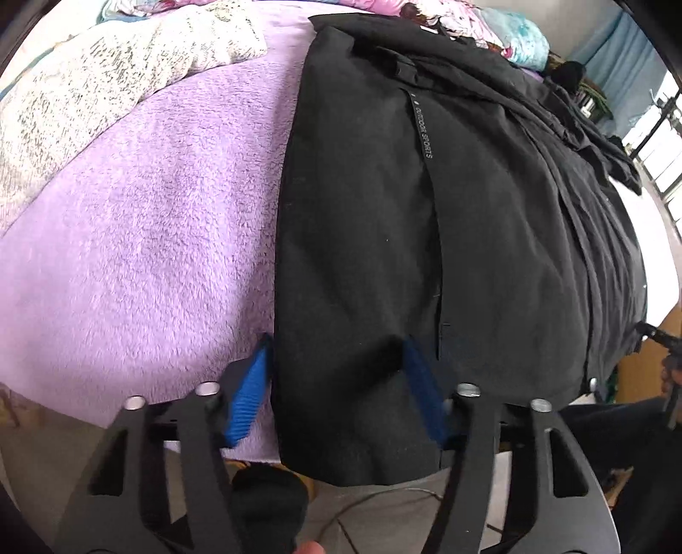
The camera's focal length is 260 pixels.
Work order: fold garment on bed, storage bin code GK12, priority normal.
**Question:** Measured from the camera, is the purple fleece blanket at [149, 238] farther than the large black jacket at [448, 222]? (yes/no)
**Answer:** No

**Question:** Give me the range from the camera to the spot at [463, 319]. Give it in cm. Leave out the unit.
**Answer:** 12.7

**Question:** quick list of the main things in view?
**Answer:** A black garment, a purple fuzzy blanket, some patterned fabrics, a blue curtain, a cable on the floor and black gripper jaws with blue pads.

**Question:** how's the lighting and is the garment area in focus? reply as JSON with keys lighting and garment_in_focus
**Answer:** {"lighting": "daylight, bright near the window", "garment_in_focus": true}

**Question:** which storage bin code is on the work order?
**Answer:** The storage bin code is GK12.

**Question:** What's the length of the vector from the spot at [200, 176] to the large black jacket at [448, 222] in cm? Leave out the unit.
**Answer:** 14.6

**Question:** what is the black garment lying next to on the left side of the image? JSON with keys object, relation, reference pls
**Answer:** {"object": "black garment", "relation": "next to", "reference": "purple fuzzy blanket"}

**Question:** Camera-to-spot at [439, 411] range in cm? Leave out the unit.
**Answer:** 6.8

